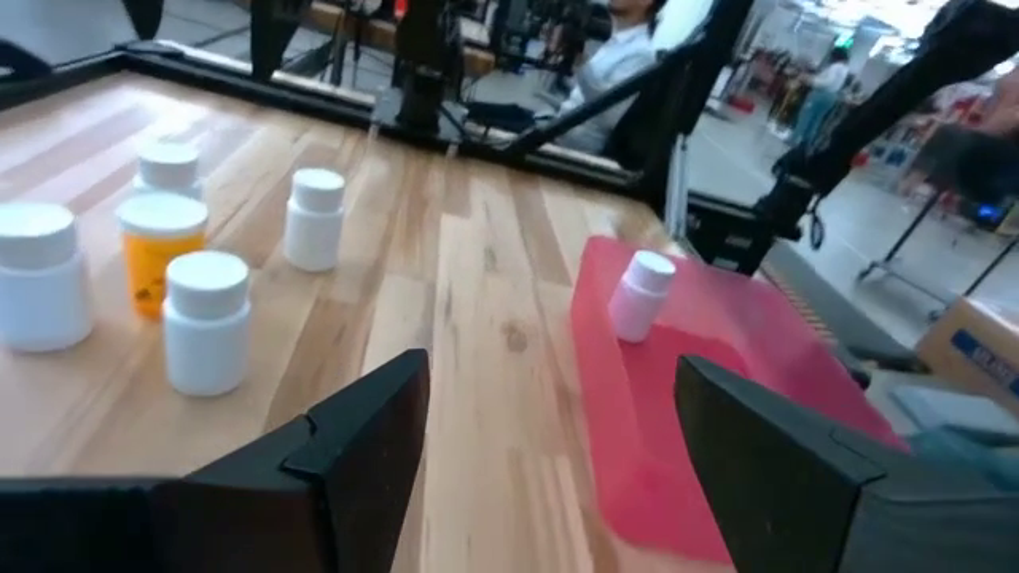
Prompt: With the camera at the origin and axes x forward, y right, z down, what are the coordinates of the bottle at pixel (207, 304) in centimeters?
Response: (25.0, -14.9, 0.7)

